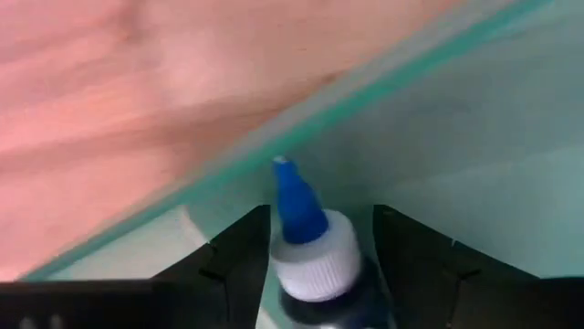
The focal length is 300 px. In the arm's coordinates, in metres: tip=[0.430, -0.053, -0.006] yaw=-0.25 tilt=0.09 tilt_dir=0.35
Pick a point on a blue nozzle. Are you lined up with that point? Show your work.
Blue nozzle: pixel (291, 206)
Where the gripper would land: (325, 216)
Offset right in the image ≈ -0.013 m
Offset up in the image ≈ 0.010 m
Image right, in the arm's axes = (cos(yaw), sin(yaw)) = (cos(-0.25), sin(-0.25)) = (0.969, -0.247)
Image up, in the arm's axes = (-sin(yaw), cos(yaw)) = (0.247, 0.969)
Move = offset right * image right + offset up * image up = -0.013 * (0.969, -0.247) + 0.010 * (0.247, 0.969) = (-0.010, 0.013) m
Goal = tip + move = (0.430, -0.053) + (-0.010, 0.013) = (0.420, -0.040) m
Length of the move = sqrt((-0.010)^2 + 0.013^2) = 0.016 m
Lined up (within 0.02 m)? 0.016 < 0.02, so yes
